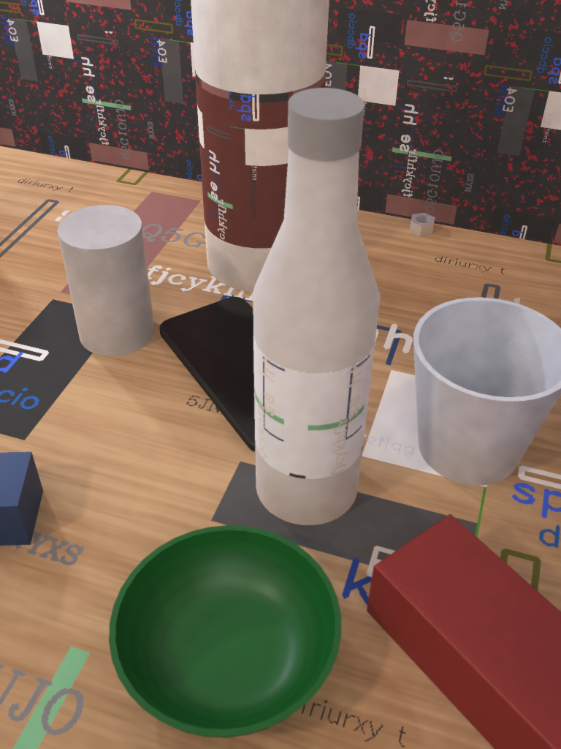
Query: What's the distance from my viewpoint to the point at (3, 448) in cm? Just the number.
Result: 48.5
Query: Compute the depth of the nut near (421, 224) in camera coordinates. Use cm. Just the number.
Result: 66.2
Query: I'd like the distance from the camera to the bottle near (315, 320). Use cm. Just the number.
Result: 34.9
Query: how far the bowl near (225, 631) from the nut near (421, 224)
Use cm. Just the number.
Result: 39.8
